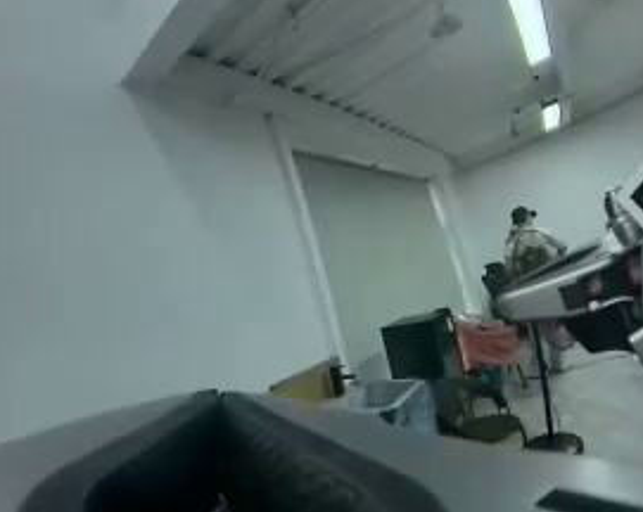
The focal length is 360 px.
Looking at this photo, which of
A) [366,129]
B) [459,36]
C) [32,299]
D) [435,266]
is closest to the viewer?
[32,299]

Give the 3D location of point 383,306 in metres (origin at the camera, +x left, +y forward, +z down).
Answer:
(-0.558, 3.351, 0.458)

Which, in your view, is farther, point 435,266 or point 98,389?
point 435,266

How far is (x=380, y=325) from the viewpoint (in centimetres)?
323.5

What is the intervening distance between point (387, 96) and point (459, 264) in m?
3.11

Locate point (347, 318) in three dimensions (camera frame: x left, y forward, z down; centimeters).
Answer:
(-20.6, 284.9, 48.3)

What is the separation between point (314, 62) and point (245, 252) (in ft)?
4.83

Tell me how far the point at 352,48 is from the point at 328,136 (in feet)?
2.99

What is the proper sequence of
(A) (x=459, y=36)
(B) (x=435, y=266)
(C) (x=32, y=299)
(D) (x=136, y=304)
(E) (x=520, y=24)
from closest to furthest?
(C) (x=32, y=299), (D) (x=136, y=304), (E) (x=520, y=24), (A) (x=459, y=36), (B) (x=435, y=266)

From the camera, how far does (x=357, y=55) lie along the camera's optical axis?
2435 mm

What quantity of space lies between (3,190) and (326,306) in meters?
1.94

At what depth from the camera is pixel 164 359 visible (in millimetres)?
1425

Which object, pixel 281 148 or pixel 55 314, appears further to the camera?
pixel 281 148

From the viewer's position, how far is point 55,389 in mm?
1030

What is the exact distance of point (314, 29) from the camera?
2.02 m

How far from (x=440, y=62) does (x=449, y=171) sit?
287.2 cm

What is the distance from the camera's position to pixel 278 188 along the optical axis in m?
2.37

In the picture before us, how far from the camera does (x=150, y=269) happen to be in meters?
1.47

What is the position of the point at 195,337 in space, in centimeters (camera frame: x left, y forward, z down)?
(56.0, 157.5, 39.1)

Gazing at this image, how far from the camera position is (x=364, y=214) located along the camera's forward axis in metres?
3.57

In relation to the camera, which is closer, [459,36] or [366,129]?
[459,36]

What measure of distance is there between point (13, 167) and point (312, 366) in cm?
190.5

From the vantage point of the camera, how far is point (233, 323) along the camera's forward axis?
5.831 ft
